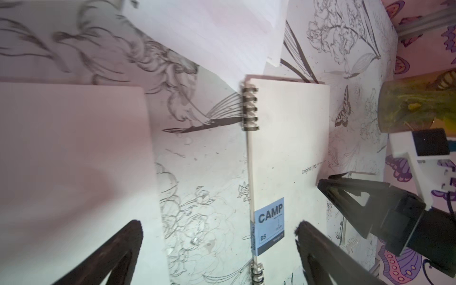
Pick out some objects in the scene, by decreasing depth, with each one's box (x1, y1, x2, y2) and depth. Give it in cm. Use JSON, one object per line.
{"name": "white spiral notebook", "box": [243, 78, 329, 284], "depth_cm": 21.2}
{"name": "white paper sheet", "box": [122, 0, 285, 90], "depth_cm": 15.6}
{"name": "white paper sheet", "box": [0, 83, 170, 285], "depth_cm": 10.1}

